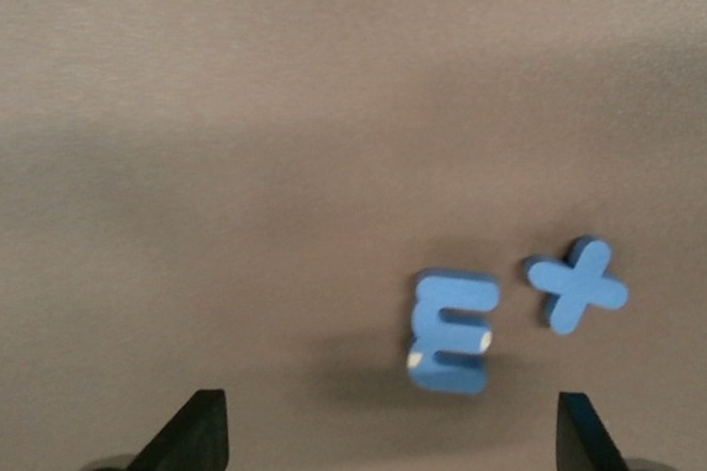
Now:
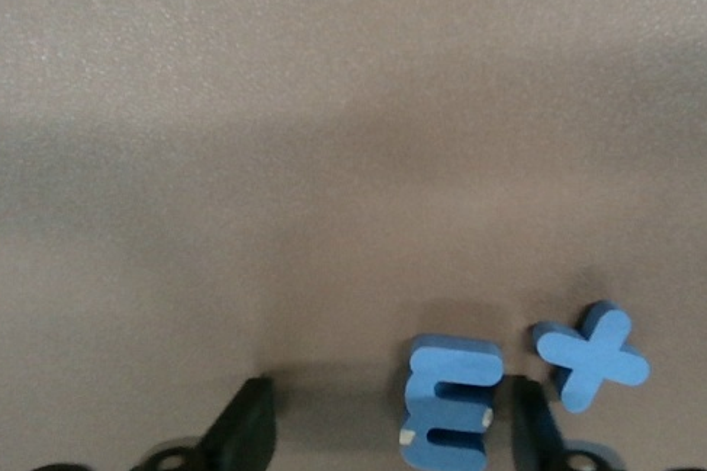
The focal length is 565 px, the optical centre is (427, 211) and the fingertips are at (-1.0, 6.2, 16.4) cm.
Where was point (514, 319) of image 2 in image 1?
[509, 252]
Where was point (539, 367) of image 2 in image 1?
[531, 294]
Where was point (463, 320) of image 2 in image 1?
[463, 255]
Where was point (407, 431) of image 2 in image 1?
[414, 353]
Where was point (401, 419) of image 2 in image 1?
[410, 343]
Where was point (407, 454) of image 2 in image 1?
[414, 374]
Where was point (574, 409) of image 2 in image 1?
[562, 331]
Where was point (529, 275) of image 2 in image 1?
[521, 213]
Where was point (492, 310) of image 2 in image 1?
[489, 245]
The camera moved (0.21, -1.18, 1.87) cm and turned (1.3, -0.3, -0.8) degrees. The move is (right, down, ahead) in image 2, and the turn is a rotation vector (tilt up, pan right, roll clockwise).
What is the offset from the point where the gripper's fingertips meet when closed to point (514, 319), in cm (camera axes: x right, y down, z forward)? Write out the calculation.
Match in image 1: (509, 252)
Lens distortion: small
Corrected for the turn = (509, 252) rotated by (-1.3, 0.3, 0.8) degrees = (512, 266)
Disparity in y = 266 - 319 = -53 px
Pixels from centre = 266 - 211 = 55 px
Depth = (focal length · move down - pixels from centre · move ahead) / disparity = (565 · (-1.18) - 55 · 1.87) / (-53) = (-666.7 - 102.85) / (-53) = -769.55 / (-53) = 14.5 cm
Right of the camera = (x - centre x) · depth / focal length = (514 - 427) · 14.5 / 565 = 2.2 cm
Down from the camera = (y - centre y) · depth / focal length = (319 - 211) · 14.5 / 565 = 2.8 cm
From the fingertips = (right, down, depth) - fingertips = (2.2, 2.8, 14.5) - (-1.0, 6.2, 16.4) = (3.2, -3.4, -1.9) cm
Between the fingers? no
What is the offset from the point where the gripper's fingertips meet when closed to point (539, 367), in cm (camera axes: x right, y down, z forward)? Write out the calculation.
Match in image 1: (531, 294)
Lens distortion: small
Corrected for the turn = (531, 294) rotated by (-1.3, 0.3, 0.8) degrees = (533, 309)
Disparity in y = 309 - 367 = -58 px
Pixels from centre = 309 - 211 = 98 px
Depth = (focal length · move down - pixels from centre · move ahead) / disparity = (565 · (-1.18) - 98 · 1.87) / (-58) = (-666.7 - 183.26) / (-58) = -849.96 / (-58) = 14.7 cm
Right of the camera = (x - centre x) · depth / focal length = (539 - 427) · 14.7 / 565 = 2.9 cm
Down from the camera = (y - centre y) · depth / focal length = (367 - 211) · 14.7 / 565 = 4.1 cm
From the fingertips = (right, down, depth) - fingertips = (2.9, 4.1, 14.7) - (-1.0, 6.2, 16.4) = (3.9, -2.1, -1.7) cm
Between the fingers? no
